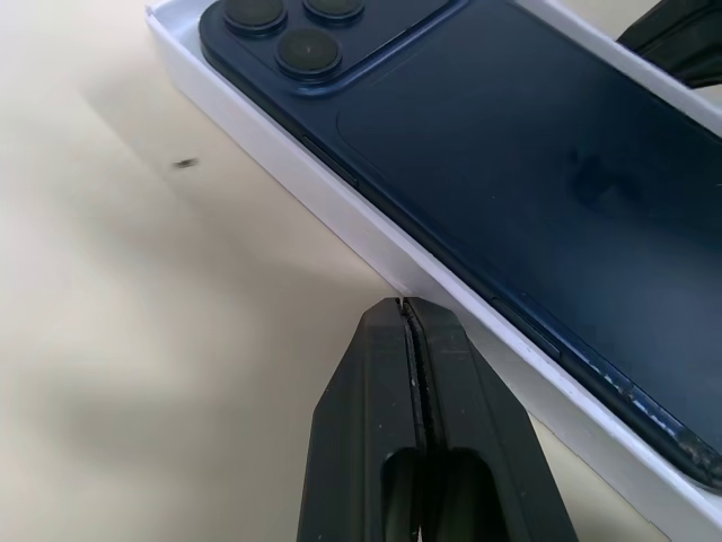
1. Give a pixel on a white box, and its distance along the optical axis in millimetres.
x=340, y=220, 102 mm
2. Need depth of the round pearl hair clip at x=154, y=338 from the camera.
can't see any round pearl hair clip
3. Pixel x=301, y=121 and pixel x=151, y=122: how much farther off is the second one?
approx. 23 mm
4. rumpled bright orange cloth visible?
no
